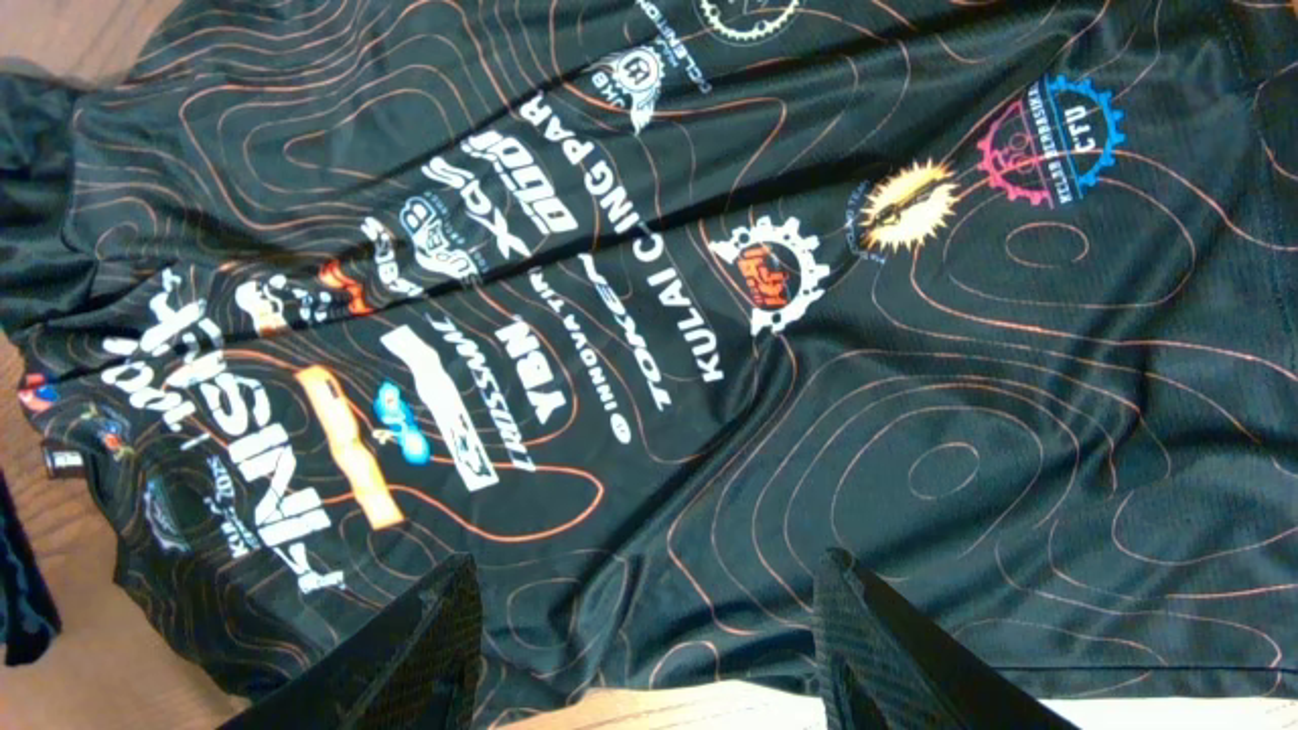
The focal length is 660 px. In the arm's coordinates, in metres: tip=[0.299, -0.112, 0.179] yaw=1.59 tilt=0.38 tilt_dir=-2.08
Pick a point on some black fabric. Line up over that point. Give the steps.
Black fabric: at (637, 297)
Going straight down, the gripper lands at: (799, 341)
Error right in the image ≈ -0.070 m
Error up in the image ≈ 0.015 m
Image right, in the arm's axes = (cos(yaw), sin(yaw)) = (cos(1.59), sin(1.59)) = (-0.019, 1.000)
Image up, in the arm's axes = (-sin(yaw), cos(yaw)) = (-1.000, -0.019)
Move = error right * image right + error up * image up = -0.070 * (-0.019, 1.000) + 0.015 * (-1.000, -0.019) = (-0.014, -0.070) m
New position = tip + move = (0.299, -0.112) + (-0.014, -0.070) = (0.285, -0.182) m
Length of the move = sqrt((-0.014)^2 + (-0.070)^2) = 0.071 m
Lined up before the move (within 0.02 m)? 0.071 >= 0.02, so no
